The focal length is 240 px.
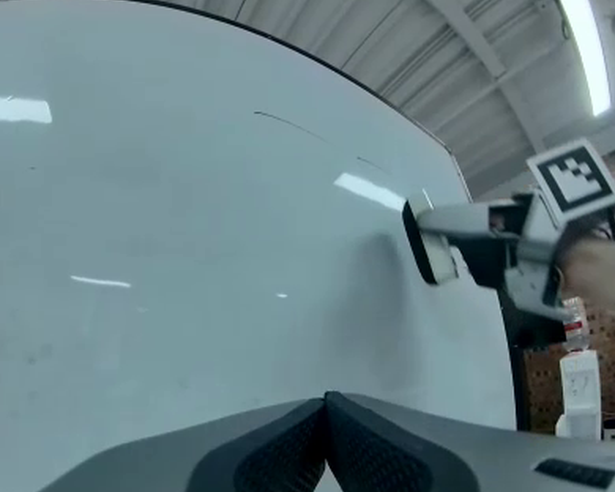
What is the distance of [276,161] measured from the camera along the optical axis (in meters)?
0.238

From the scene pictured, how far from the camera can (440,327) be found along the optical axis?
0.880 feet

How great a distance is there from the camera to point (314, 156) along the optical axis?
10.71 inches

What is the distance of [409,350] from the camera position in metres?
0.224

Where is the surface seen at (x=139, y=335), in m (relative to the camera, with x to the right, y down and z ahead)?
(-0.104, 0.051, 0.123)

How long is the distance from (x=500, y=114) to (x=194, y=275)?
8.150 ft

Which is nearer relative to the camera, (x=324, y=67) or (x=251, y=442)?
(x=251, y=442)

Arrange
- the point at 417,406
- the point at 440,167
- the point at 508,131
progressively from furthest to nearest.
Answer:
the point at 508,131 > the point at 440,167 > the point at 417,406

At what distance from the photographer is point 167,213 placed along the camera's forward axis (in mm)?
164

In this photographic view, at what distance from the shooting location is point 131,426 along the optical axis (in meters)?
0.097

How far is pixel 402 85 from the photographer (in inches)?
58.20

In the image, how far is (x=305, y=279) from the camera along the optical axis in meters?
0.197

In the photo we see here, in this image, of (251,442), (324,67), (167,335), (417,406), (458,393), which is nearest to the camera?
(251,442)

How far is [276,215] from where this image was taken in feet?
0.691

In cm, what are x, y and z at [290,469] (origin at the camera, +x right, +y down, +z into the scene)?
(-0.8, 8.1, 6.5)

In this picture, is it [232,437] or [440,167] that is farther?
[440,167]

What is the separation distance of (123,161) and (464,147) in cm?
256.9

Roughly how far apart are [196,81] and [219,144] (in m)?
0.101

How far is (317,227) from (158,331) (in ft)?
0.521

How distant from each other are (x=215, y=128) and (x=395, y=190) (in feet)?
0.814

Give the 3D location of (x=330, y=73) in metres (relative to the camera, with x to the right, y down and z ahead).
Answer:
(0.038, -0.327, 0.410)

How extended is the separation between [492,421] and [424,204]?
37.5 centimetres

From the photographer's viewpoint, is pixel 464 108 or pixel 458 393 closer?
pixel 458 393
